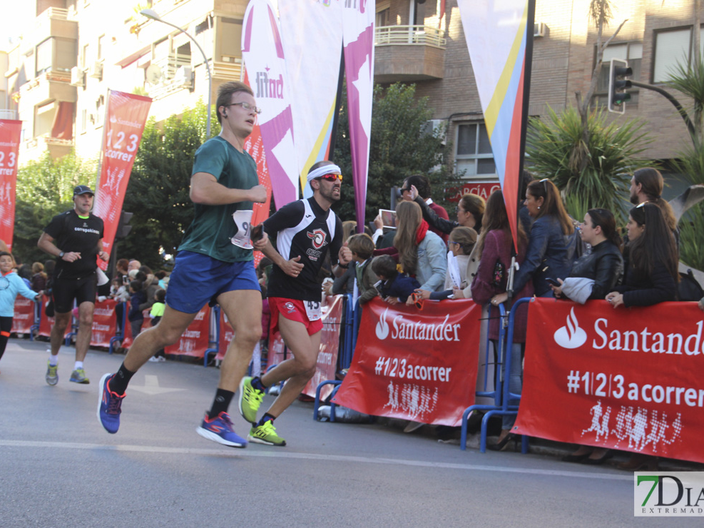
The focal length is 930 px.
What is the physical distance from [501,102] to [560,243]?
122cm

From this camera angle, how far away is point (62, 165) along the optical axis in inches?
1652

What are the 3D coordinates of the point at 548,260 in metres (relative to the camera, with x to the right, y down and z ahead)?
(1.58, -0.03, 7.44)

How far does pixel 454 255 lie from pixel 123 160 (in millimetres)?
11041

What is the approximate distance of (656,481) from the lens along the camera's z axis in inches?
218

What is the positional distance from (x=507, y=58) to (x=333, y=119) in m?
2.88

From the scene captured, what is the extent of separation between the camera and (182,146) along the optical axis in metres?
32.9

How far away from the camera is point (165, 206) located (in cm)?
3203

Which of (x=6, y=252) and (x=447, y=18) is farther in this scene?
(x=447, y=18)

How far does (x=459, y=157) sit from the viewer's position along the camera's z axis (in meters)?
28.1

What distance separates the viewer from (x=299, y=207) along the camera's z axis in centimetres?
649

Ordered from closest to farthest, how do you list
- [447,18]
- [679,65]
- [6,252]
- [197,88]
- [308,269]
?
[308,269] < [6,252] < [679,65] < [447,18] < [197,88]

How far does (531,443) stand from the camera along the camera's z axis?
23.4ft

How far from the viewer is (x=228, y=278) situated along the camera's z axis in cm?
551

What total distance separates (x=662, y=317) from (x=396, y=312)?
2.79 m

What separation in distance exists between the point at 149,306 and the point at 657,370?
12577mm

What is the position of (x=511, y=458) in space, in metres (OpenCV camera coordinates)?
(1.15, 1.40, 6.68)

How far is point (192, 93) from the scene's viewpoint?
121ft

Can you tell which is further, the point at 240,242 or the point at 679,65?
the point at 679,65

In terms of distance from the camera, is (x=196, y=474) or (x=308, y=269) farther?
(x=308, y=269)

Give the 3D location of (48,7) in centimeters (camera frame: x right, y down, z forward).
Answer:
(-1901, -1605, 5819)

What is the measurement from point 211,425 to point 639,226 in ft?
10.9

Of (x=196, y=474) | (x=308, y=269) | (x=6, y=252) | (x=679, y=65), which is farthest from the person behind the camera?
(x=679, y=65)
